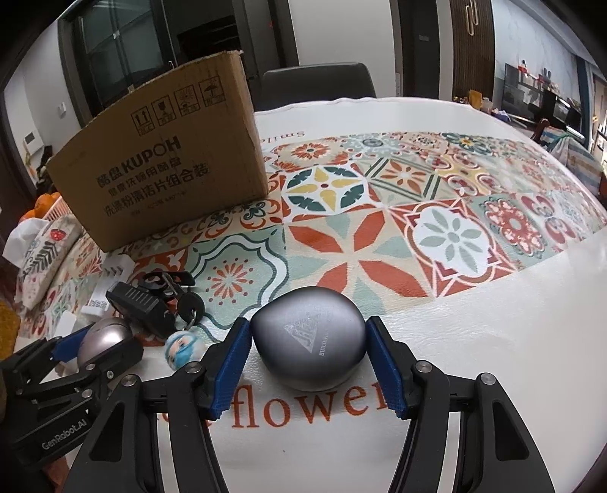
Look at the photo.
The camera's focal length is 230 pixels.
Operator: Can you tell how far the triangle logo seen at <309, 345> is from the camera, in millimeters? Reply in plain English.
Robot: 96 millimetres or so.
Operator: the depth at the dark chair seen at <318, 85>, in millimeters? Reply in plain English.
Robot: Roughly 598 millimetres from the viewpoint.
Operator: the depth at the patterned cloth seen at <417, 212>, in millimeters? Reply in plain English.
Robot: The depth is 188 millimetres.
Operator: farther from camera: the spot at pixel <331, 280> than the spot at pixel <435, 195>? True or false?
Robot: False
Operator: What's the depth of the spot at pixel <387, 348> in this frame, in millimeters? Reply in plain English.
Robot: 84 millimetres.
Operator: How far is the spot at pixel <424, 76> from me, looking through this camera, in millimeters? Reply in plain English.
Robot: 2021 millimetres or so.
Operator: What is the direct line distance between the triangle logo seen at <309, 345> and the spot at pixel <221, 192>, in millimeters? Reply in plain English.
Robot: approx 173 millimetres
